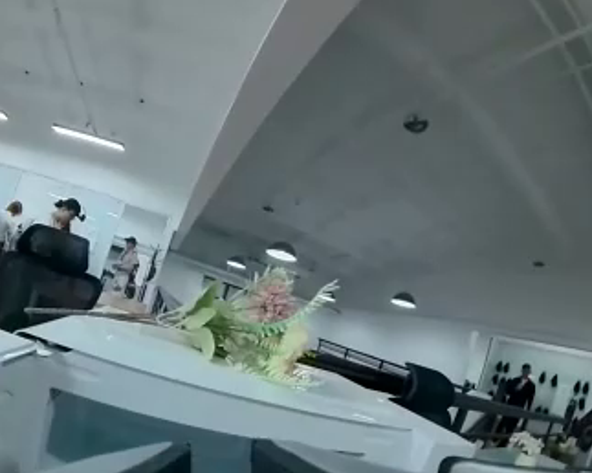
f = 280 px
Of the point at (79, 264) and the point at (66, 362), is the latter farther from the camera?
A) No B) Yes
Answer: A)
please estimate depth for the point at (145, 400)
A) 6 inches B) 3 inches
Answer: A)
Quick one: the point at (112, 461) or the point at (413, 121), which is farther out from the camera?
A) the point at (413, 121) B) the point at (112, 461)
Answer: A)
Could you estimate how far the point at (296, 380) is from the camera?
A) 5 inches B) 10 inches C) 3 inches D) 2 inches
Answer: B)
